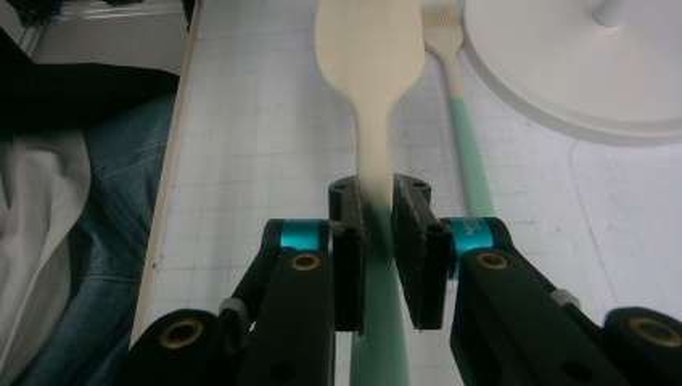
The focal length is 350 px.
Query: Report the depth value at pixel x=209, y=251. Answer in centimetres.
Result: 22.3
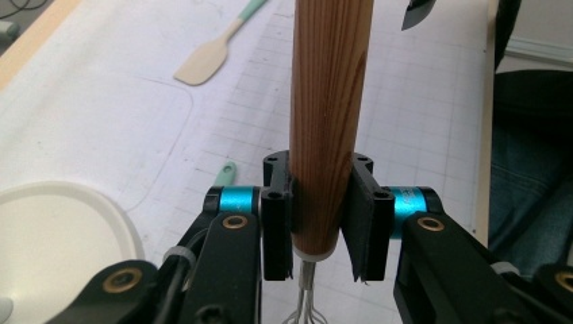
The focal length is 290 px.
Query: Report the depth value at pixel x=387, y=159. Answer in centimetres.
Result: 26.1
